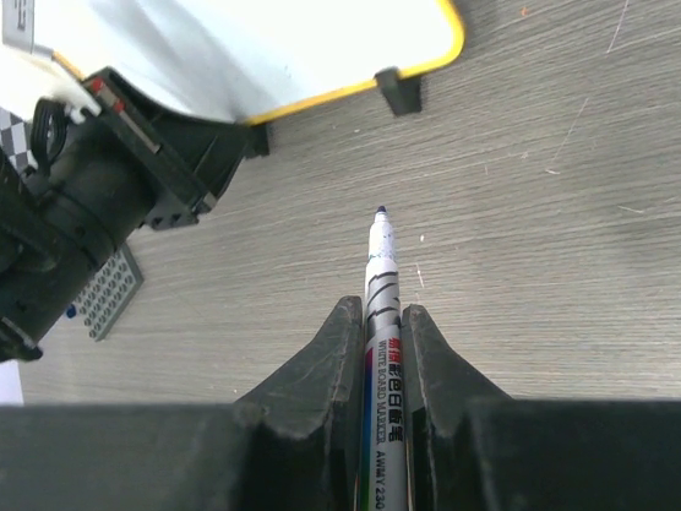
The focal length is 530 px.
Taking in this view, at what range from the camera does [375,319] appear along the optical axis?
0.132 meters

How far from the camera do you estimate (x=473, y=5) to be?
0.307 meters

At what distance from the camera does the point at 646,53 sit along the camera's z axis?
24.9 cm

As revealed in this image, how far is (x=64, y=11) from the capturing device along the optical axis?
0.386m

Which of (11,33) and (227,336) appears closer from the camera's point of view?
(11,33)

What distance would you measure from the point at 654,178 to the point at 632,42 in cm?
7.0

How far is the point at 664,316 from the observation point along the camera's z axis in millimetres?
257

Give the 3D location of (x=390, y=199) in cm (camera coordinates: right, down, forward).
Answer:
(3.5, -3.8, 36.1)

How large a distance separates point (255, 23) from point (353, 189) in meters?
0.125

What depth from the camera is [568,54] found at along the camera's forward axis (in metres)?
0.274

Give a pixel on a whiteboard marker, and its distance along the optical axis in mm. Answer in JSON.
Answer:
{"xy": [381, 267], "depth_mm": 155}

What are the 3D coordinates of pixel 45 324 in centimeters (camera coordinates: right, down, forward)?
(-14.7, 3.4, 28.1)

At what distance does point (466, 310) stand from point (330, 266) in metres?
0.116

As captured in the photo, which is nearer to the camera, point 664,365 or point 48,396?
point 664,365

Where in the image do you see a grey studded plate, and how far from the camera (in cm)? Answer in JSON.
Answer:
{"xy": [104, 293], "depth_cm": 61.7}

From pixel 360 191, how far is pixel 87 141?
17.1cm

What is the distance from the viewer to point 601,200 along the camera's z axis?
0.889ft

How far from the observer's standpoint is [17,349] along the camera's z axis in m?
0.277

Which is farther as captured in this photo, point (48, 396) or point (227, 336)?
point (48, 396)
